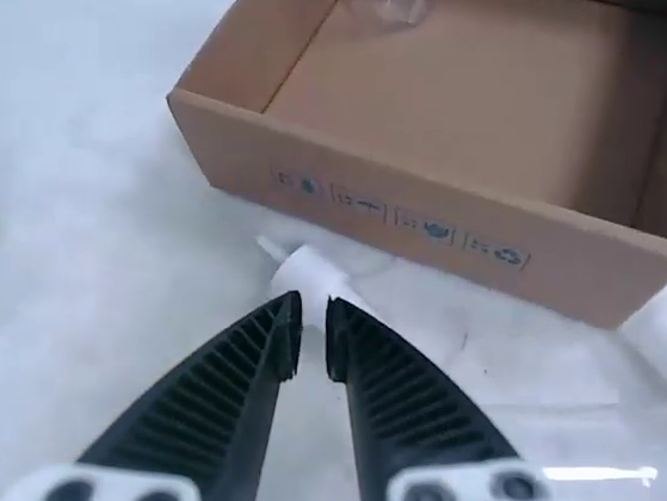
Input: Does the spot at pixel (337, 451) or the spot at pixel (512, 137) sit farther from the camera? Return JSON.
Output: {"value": "spot at pixel (512, 137)"}
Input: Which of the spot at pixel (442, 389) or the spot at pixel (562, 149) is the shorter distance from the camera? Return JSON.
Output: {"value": "spot at pixel (442, 389)"}
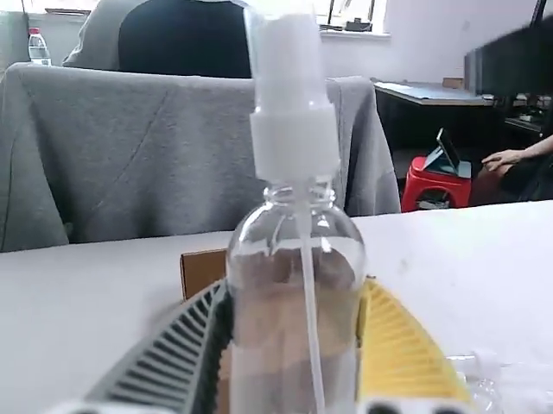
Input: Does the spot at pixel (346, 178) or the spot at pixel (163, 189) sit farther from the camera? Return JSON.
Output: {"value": "spot at pixel (346, 178)"}
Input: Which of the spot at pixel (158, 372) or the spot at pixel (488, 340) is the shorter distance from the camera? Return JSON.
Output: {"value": "spot at pixel (158, 372)"}
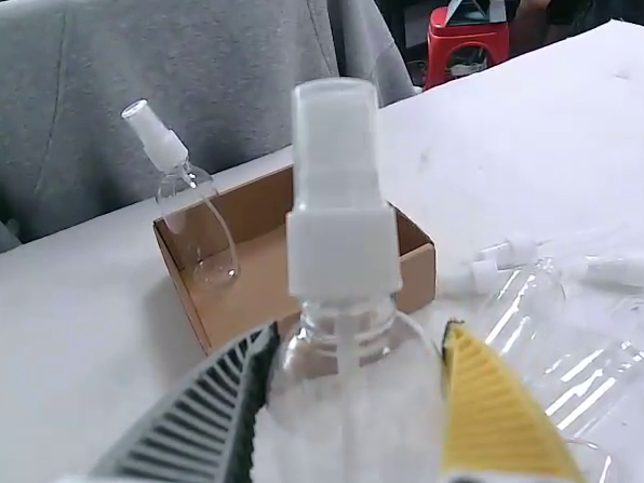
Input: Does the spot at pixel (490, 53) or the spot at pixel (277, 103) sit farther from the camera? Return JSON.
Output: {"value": "spot at pixel (490, 53)"}
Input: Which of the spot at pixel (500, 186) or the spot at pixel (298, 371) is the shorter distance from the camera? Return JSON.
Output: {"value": "spot at pixel (298, 371)"}
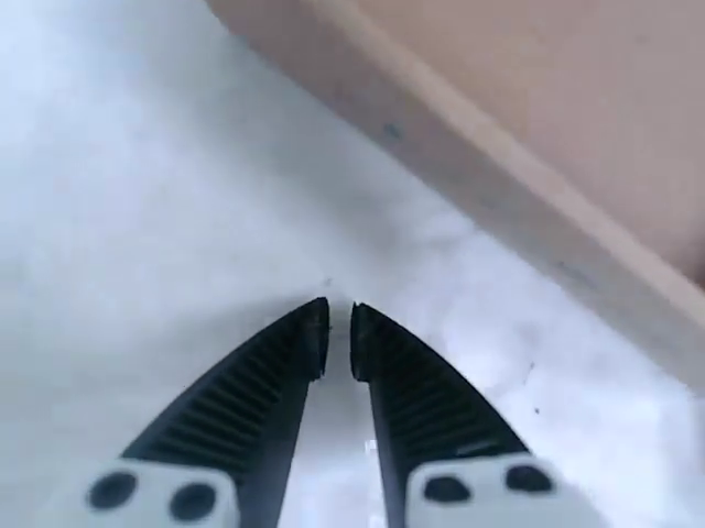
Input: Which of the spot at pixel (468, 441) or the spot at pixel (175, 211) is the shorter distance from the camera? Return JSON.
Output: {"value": "spot at pixel (468, 441)"}
